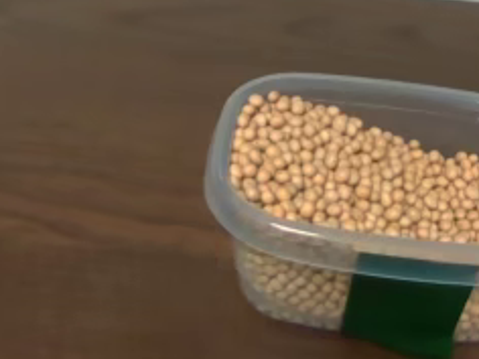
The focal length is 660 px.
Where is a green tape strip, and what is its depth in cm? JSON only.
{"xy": [404, 311], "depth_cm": 26.8}
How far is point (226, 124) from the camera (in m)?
0.289
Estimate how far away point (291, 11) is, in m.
0.563
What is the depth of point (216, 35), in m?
0.516
